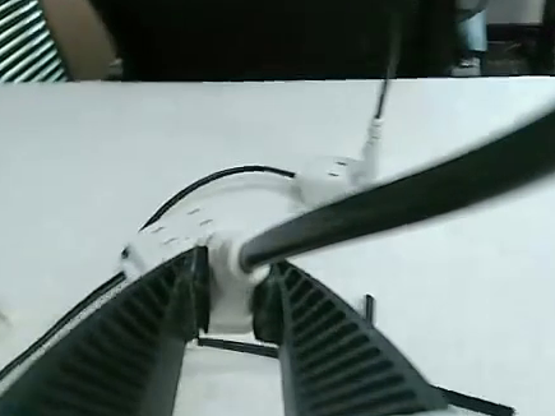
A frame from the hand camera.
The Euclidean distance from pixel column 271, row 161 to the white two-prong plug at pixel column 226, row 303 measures 0.26m.
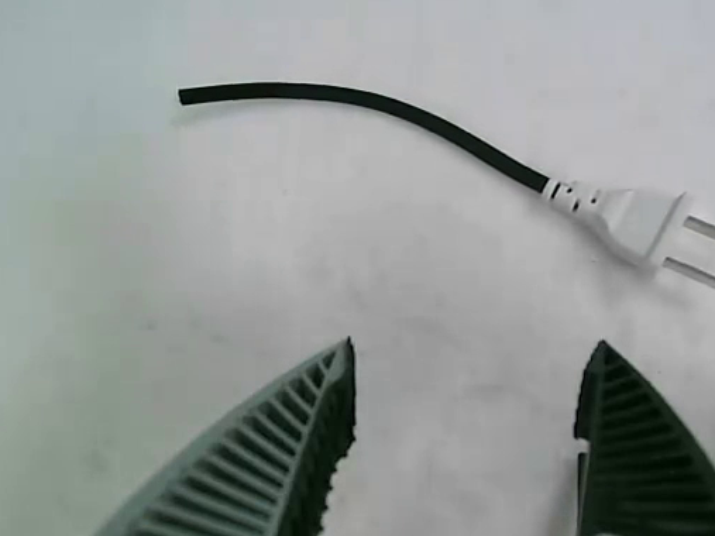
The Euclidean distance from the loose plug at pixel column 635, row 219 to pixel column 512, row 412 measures 0.06m.
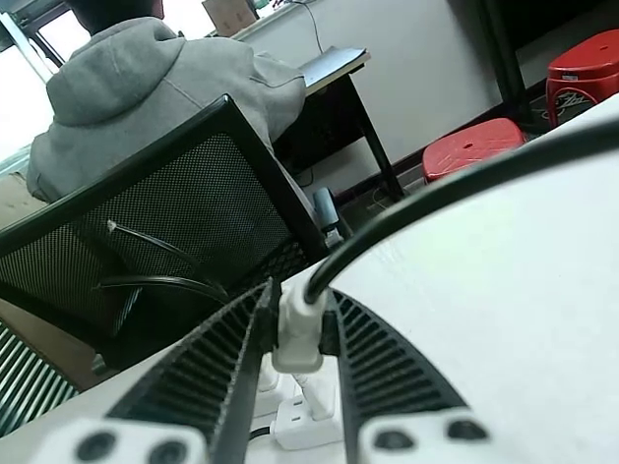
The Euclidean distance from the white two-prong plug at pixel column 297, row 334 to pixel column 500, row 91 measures 2.59m.
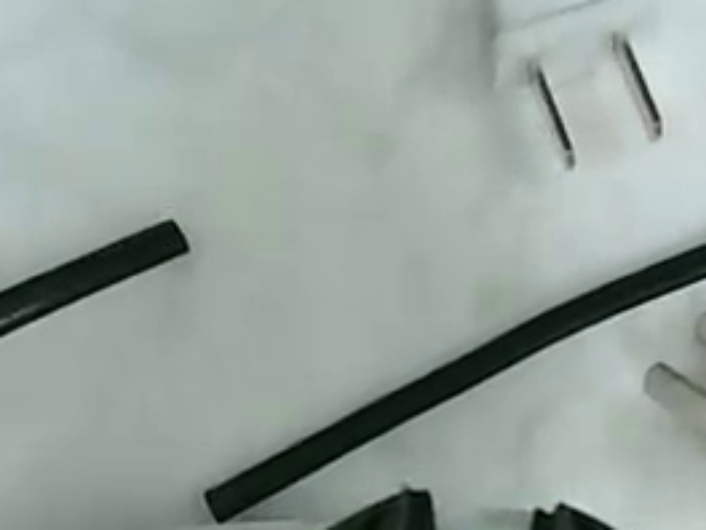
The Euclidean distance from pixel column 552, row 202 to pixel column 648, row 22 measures 0.03m.
